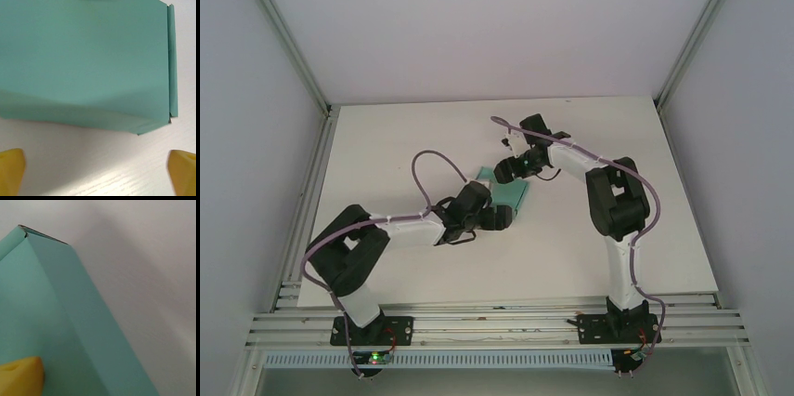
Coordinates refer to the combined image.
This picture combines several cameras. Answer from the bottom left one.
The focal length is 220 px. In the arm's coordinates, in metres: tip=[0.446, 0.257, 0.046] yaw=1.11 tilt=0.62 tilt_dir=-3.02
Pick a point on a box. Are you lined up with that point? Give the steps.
Box: at (28, 328)
Where the gripper would land if it went straight down: (145, 350)
Error right in the picture ≈ -0.038 m
Error up in the picture ≈ 0.017 m
Picture right, in the arm's axes = (cos(yaw), sin(yaw)) = (cos(1.11), sin(1.11)) = (0.445, 0.896)
Picture up, in the arm's axes = (-sin(yaw), cos(yaw)) = (-0.896, 0.445)
Move = error right × picture right + error up × picture up = -0.038 × (0.445, 0.896) + 0.017 × (-0.896, 0.445) = (-0.032, -0.026) m
Target = tip + move = (0.446, 0.257) + (-0.032, -0.026) = (0.414, 0.231) m
Length of the move = √((-0.032)² + (-0.026)²) = 0.041 m
Lined up (within 0.02 m)? 0.041 ≥ 0.02, so no
